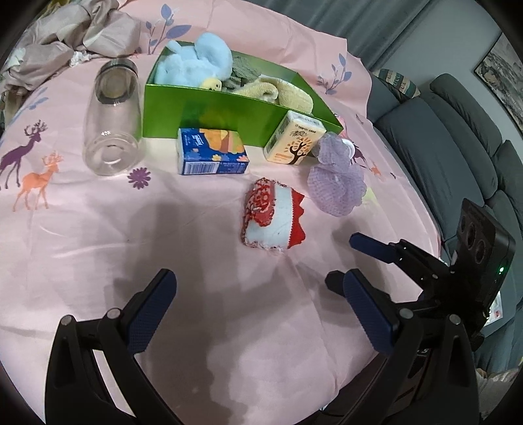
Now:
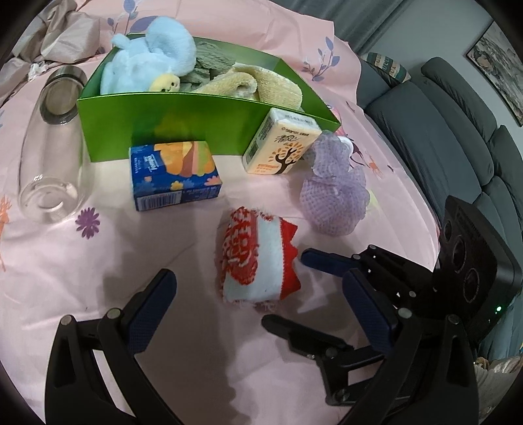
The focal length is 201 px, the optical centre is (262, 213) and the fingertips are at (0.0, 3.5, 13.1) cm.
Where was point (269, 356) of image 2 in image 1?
[278, 297]
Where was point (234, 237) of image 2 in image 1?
[257, 195]
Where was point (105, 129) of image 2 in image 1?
[161, 111]
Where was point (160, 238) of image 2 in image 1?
[199, 195]
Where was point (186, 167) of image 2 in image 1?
[224, 146]
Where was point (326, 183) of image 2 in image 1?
[328, 170]
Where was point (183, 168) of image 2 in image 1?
[221, 146]
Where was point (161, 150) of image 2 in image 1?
[205, 132]
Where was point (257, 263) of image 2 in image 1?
[274, 211]
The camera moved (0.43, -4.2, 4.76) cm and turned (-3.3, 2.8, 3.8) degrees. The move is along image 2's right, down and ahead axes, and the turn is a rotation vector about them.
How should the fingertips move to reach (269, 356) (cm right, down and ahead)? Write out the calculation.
Match in image 1: (278, 297)
Lens distortion: too large to triangulate
Depth by eye ~ 12.0 cm
Right of the camera ~ 0.5 cm
Down from the camera ~ 10.4 cm
Offset = (right, down, depth) - fingertips = (0.5, 10.4, 12.0) - (0.0, 3.5, 13.1) = (0.5, 6.9, -1.1) cm
Between the fingers? no
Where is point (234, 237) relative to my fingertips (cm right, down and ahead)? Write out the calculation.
Match in image 1: (257, 195)
Lens distortion: small
With the camera's turn undone = (257, 195) rotated by (3.3, -2.8, -3.8) degrees = (246, 184)
Shift in y = 184 - 237 = -53 px
Pixels from centre = 184 - 213 = -29 px
Depth = (focal length * move down - pixels from centre * move ahead) / shift = (201 * (-4.2) - (-29) * 4.76) / (-53) = (-844.2 - (-138.04)) / (-53) = -706.16 / (-53) = 13.3 cm
Right of the camera = (x - centre x) * depth / focal length = (234 - 262) * 13.3 / 201 = -1.9 cm
Down from the camera = (y - centre y) * depth / focal length = (237 - 213) * 13.3 / 201 = 1.6 cm
Offset = (right, down, depth) - fingertips = (-1.9, 1.6, 13.3) - (0.0, 3.5, 13.1) = (-1.9, -1.9, 0.2) cm
Between the fingers? maybe
